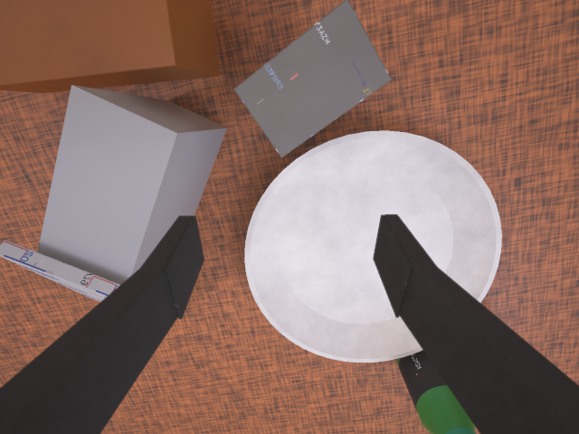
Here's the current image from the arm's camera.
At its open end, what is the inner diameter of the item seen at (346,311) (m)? 0.229 metres
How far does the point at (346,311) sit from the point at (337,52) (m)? 0.256 metres
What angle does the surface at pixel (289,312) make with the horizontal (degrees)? 39 deg
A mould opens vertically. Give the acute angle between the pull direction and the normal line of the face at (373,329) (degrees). 37 deg
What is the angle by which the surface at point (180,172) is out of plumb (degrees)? 0 deg
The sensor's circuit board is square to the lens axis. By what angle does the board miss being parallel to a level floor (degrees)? 18 deg
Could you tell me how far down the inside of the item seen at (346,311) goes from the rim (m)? 0.023 metres
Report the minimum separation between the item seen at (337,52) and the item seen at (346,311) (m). 0.013 metres
